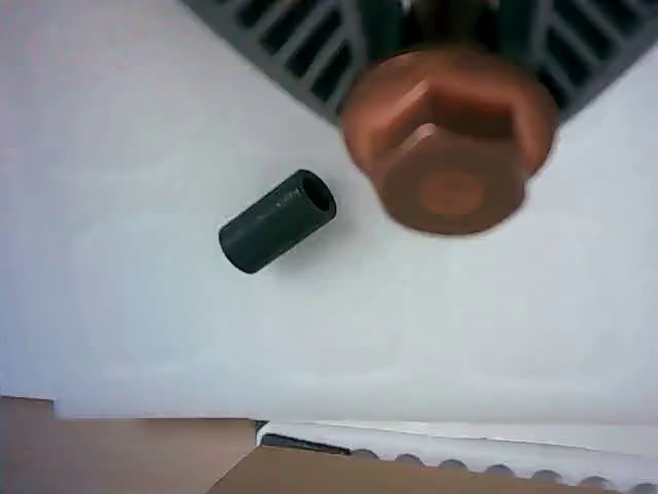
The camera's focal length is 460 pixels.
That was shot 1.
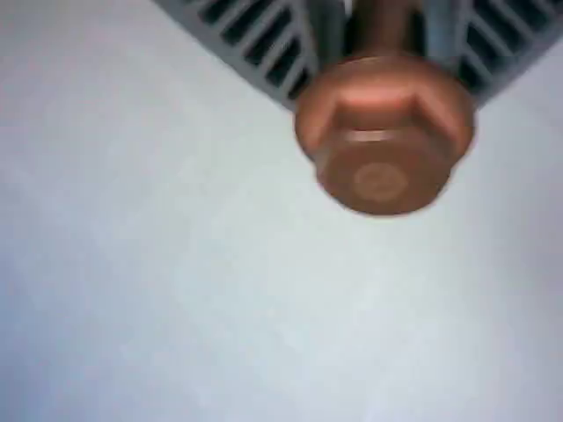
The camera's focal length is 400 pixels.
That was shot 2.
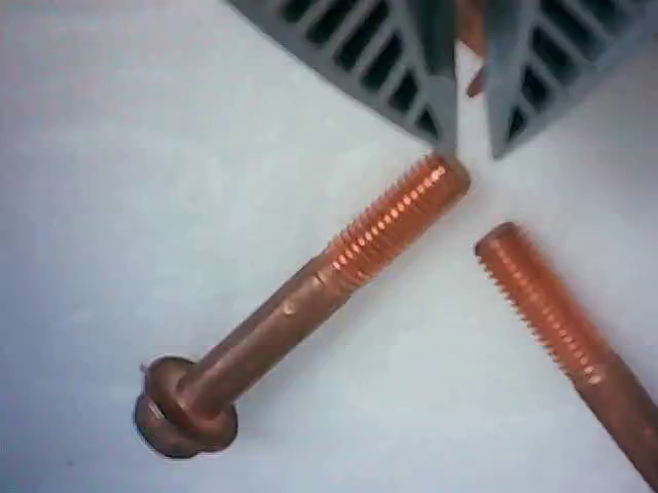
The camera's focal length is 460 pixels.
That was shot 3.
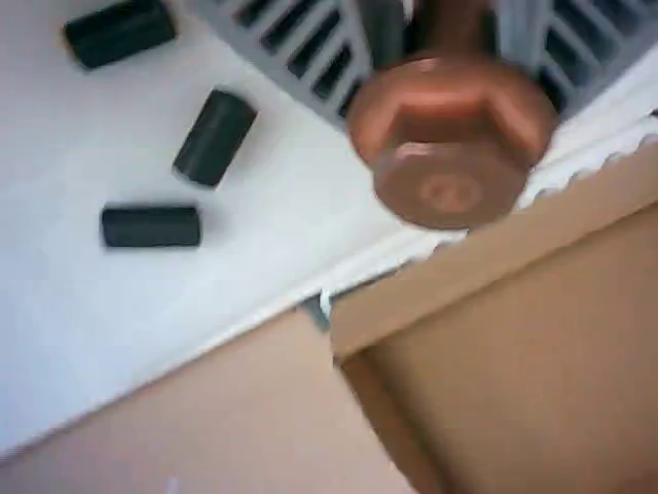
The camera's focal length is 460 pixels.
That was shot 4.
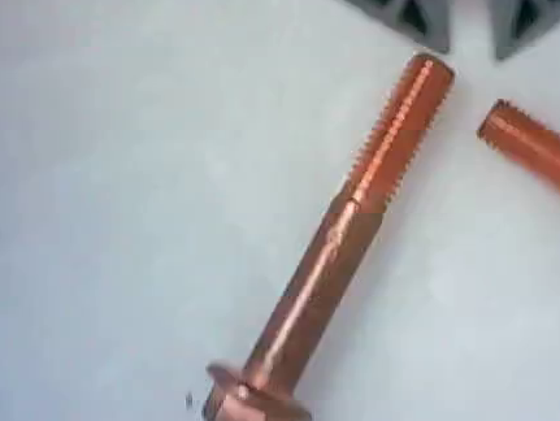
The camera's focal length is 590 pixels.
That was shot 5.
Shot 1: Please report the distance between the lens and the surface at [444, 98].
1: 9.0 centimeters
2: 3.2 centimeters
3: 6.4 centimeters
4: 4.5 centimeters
3
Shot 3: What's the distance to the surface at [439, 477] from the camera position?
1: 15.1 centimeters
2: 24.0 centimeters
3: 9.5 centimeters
1
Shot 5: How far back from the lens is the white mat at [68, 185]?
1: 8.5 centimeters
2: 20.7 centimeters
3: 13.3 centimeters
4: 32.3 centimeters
2
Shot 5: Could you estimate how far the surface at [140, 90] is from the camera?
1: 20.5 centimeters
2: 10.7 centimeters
1
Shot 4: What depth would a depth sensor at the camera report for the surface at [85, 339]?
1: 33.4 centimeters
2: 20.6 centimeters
1
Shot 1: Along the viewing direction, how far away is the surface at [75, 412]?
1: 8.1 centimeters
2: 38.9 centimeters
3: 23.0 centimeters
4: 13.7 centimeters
3
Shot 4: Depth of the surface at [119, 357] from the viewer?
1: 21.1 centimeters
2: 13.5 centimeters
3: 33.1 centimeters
3
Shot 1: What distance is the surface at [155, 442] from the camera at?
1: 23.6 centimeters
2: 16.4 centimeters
1
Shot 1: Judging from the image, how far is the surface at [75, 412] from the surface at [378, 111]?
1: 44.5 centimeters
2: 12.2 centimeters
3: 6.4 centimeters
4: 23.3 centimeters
4
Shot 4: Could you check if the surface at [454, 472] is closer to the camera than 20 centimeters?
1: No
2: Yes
1
